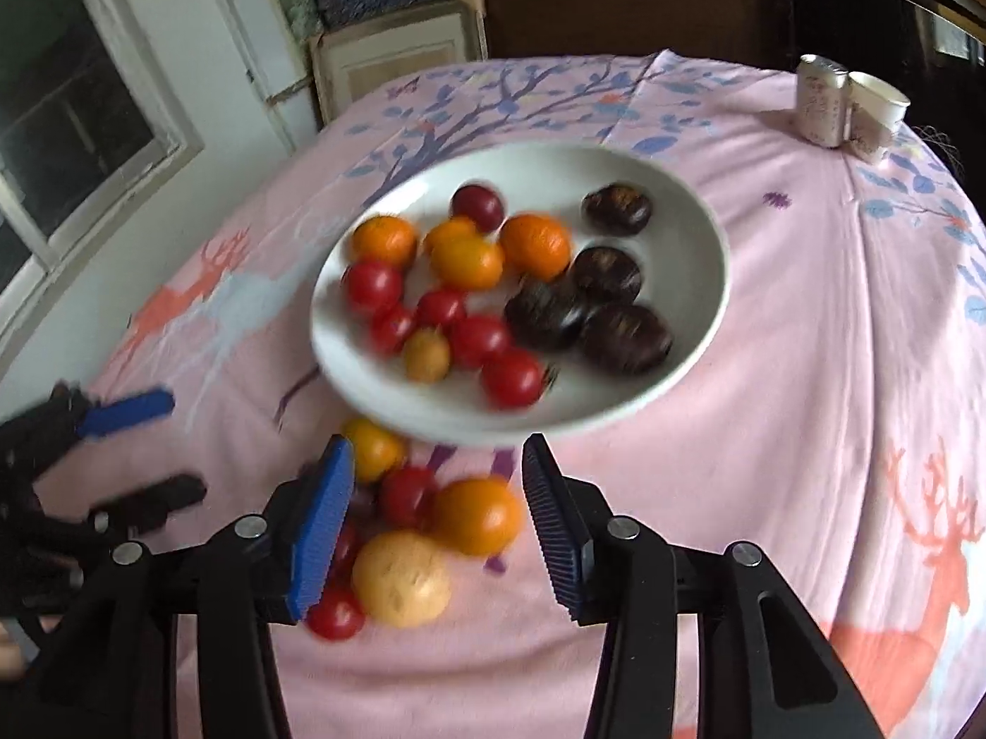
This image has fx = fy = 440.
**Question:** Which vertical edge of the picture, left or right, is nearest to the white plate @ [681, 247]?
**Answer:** right

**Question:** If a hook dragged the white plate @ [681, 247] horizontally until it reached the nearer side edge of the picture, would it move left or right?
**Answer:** right

